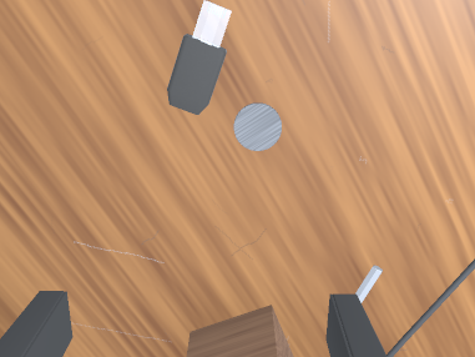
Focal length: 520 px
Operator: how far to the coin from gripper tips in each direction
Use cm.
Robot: 1.7 cm to the right, 2.3 cm up and 12.0 cm forward.
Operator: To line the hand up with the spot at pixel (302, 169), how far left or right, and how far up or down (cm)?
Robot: 3.9 cm to the right and 0.2 cm up.
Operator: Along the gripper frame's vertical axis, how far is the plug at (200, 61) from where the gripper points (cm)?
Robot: 5.2 cm up.
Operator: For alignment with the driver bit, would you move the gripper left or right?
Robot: Right.
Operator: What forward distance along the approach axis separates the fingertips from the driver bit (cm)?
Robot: Around 12.0 cm.
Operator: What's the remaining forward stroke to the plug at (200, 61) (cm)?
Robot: Around 11.0 cm.
